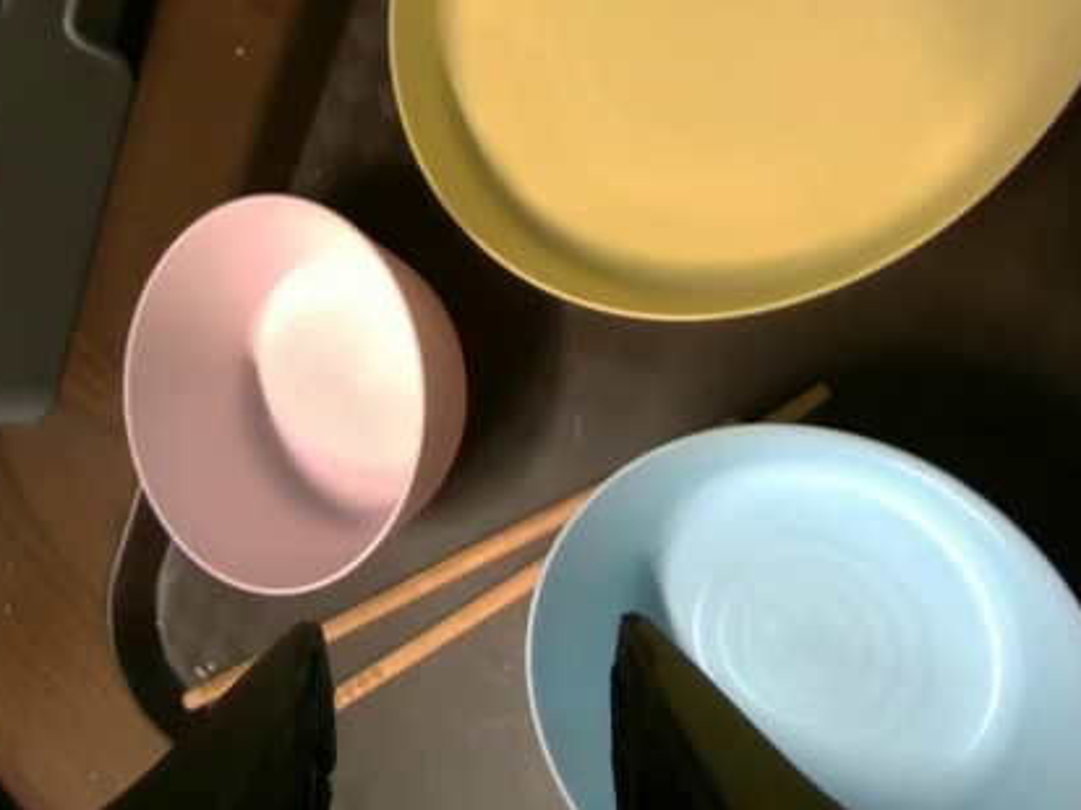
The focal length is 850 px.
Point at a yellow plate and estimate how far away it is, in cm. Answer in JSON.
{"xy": [719, 95], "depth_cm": 23.1}
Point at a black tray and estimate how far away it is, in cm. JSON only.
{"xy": [1056, 354], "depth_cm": 19.5}
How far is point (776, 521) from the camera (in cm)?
22.1
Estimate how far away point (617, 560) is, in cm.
22.1
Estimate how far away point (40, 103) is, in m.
0.32
